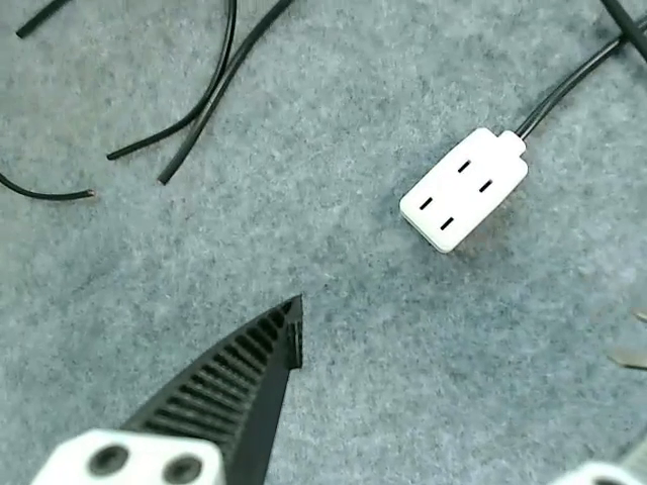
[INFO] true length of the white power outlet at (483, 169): 2.2 inches
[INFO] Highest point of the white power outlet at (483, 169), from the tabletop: 0.8 inches
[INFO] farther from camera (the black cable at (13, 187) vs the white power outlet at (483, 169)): the black cable
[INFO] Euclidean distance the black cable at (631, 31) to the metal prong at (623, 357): 5.2 inches
